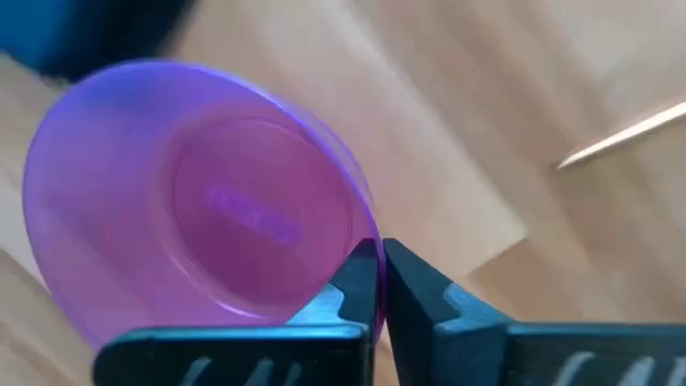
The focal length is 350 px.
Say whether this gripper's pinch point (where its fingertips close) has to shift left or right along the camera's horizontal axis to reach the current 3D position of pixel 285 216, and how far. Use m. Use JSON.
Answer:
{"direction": "left", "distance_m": 0.033}

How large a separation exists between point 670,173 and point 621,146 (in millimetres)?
24

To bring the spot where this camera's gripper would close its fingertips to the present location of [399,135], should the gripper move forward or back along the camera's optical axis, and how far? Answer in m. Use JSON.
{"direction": "forward", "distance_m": 0.045}

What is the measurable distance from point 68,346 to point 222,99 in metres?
0.211

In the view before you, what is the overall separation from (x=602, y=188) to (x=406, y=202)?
0.084 m

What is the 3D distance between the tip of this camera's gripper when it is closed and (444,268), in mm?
72

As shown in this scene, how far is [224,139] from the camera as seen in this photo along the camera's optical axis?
118 millimetres

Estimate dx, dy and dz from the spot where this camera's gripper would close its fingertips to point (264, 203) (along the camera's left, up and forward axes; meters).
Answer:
(0.040, 0.015, 0.014)

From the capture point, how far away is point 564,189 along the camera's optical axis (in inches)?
5.99

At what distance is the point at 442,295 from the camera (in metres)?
0.070

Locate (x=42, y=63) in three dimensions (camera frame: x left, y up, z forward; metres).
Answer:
(0.147, 0.063, 0.165)

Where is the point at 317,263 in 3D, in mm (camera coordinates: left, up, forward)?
(11, -25, 125)

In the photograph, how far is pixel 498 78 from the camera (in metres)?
0.143

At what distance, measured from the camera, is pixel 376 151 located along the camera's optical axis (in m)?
0.158

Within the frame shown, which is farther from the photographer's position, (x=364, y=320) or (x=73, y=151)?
(x=73, y=151)

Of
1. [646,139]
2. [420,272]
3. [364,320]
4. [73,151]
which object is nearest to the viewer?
[364,320]

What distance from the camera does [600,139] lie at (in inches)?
5.69

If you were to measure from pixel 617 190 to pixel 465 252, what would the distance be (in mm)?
69

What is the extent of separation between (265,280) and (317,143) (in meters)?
0.055

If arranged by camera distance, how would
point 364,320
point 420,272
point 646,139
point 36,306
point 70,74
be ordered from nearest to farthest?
1. point 364,320
2. point 420,272
3. point 646,139
4. point 70,74
5. point 36,306

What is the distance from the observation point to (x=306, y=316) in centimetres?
6.1

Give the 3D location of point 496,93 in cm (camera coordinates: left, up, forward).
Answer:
(-6.2, 4.2, 14.5)

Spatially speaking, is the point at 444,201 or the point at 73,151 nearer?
the point at 73,151

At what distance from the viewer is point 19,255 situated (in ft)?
0.654

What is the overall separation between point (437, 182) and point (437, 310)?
0.331 feet

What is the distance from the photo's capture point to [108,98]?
10.3cm

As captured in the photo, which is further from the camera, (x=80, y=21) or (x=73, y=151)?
(x=80, y=21)
